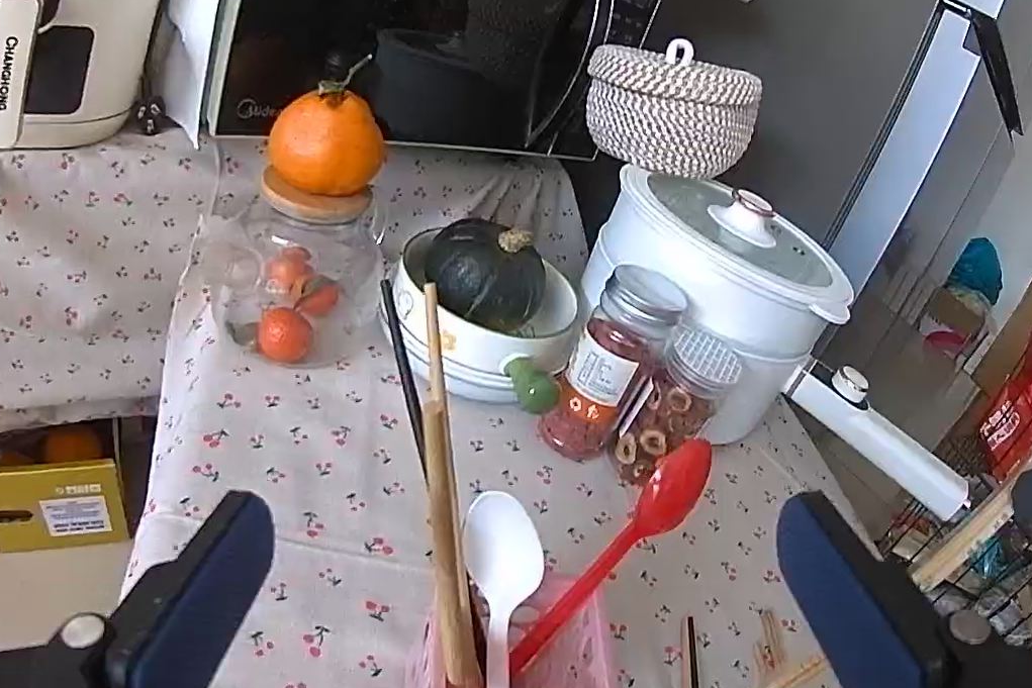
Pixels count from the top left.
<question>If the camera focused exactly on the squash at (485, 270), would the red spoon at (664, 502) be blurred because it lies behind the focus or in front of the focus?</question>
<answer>in front of the focus</answer>
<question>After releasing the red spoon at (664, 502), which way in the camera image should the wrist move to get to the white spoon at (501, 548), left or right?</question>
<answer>left</answer>
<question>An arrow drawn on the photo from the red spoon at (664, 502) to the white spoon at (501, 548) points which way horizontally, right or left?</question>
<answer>left</answer>
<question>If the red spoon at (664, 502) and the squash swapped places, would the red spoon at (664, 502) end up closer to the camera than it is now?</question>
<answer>no</answer>
